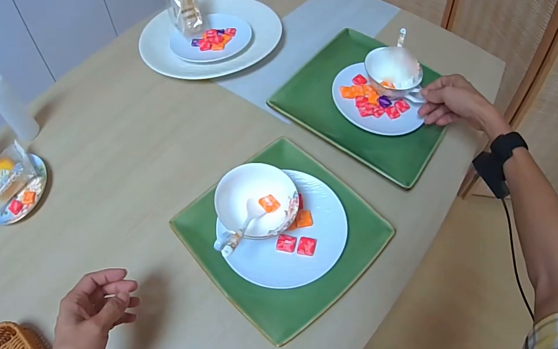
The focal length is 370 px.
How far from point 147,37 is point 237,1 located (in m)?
0.234

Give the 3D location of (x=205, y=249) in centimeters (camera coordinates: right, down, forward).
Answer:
(-9.5, 9.8, 46.9)

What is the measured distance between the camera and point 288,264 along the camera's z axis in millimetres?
466

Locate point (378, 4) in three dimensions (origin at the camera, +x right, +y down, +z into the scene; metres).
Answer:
(0.259, -0.411, 0.818)

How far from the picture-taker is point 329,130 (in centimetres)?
59.0

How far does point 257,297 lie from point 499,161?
369 millimetres

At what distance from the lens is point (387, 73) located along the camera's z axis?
61.2cm

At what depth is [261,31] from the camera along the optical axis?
0.740 meters

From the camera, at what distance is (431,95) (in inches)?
21.02

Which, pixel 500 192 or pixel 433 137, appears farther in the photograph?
pixel 433 137

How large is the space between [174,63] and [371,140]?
0.408 m

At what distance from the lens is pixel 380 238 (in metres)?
0.484

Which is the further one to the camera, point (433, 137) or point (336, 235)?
point (433, 137)

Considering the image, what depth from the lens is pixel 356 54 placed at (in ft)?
2.291

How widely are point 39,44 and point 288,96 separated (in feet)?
5.046

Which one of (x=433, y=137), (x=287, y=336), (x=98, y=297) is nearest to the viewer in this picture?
(x=98, y=297)

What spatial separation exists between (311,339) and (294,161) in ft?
0.849

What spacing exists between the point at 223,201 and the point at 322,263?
15.0 centimetres

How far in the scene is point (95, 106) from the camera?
642mm

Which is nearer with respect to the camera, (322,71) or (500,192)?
(500,192)

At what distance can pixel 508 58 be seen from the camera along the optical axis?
94.3 cm

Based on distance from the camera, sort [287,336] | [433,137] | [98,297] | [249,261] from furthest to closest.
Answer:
[433,137]
[249,261]
[287,336]
[98,297]

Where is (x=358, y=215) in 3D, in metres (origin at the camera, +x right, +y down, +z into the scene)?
(0.111, 0.057, 0.503)
